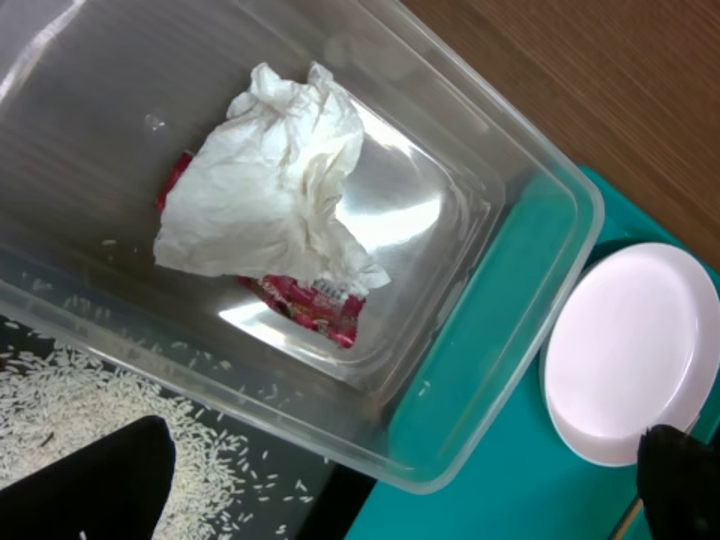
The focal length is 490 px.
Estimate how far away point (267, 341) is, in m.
0.31
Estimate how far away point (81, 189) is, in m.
0.26
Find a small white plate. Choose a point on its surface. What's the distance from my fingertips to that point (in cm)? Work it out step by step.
Where the fingertips would meet: pixel (405, 443), depth ≈ 9.5 cm
Small white plate: pixel (632, 353), depth ≈ 41.6 cm
Forward = object depth − fingertip depth = 41.6 − 9.5 = 32.1 cm
Right of the fingertips ≈ 19.1 cm
Down from the fingertips ≈ 3.7 cm
Total distance = √(forward² + right² + down²) = √(32.1² + 19.1² + 3.7²) = 37.5 cm
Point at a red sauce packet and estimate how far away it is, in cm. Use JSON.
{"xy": [318, 306], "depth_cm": 27.5}
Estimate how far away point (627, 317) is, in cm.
40.8
